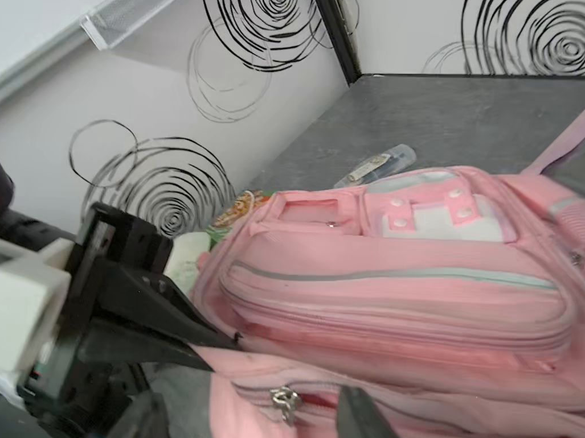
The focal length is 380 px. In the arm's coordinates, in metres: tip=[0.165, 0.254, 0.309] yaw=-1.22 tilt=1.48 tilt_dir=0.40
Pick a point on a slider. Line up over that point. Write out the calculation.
Slider: pixel (286, 400)
Going straight down, the gripper lands: below the picture
Error right in the picture ~ -0.020 m
Error up in the picture ~ 0.044 m
Picture right, in the arm's axes = (cos(yaw), sin(yaw)) = (cos(-1.22), sin(-1.22)) = (0.344, -0.939)
Picture up, in the arm's axes = (-sin(yaw), cos(yaw)) = (0.939, 0.344)
Move = error right * picture right + error up * picture up = -0.020 * (0.344, -0.939) + 0.044 * (0.939, 0.344) = (0.034, 0.034) m
New position = tip + move = (0.165, 0.254) + (0.034, 0.034) = (0.199, 0.288) m
Length of the move = sqrt(0.034**2 + 0.034**2) = 0.048 m
Already lined up (within 0.02 m)? 0.048 >= 0.02, so no
